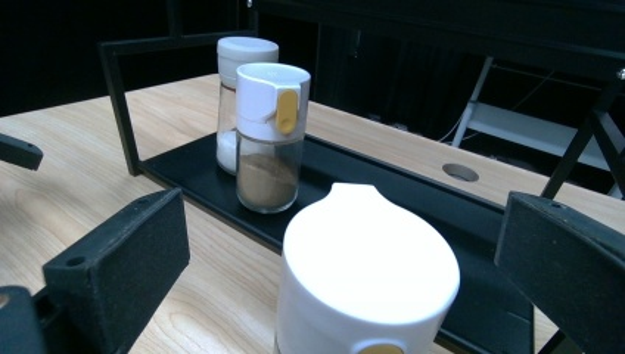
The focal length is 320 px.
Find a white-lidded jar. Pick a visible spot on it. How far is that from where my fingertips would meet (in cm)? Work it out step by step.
Where the fingertips would meet: at (337, 195), depth ≈ 11.2 cm
White-lidded jar: at (361, 288), depth ≈ 9.3 cm
Ahead = object depth − fingertip depth = 9.3 − 11.2 = -1.9 cm
Right of the fingertips ≈ 0.6 cm
Down from the fingertips ≈ 2.6 cm
Total distance = √(ahead² + right² + down²) = √((-1.9)² + 0.6² + 2.6²) = 3.3 cm
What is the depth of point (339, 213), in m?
0.123
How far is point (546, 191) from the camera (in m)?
0.318
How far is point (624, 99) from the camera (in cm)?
141.6
